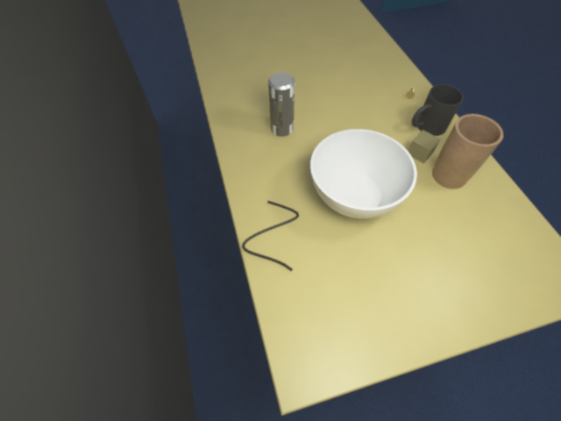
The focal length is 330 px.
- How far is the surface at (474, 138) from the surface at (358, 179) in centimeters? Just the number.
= 22.8
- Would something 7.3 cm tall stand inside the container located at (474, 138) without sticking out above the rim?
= Yes
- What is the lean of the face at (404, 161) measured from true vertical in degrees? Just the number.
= 11
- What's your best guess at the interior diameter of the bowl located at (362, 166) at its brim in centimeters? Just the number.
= 17.9
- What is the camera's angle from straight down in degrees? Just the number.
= 33
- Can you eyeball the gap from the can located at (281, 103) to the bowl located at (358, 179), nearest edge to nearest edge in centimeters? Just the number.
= 11.5
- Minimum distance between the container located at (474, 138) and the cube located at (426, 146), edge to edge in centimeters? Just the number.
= 1.7
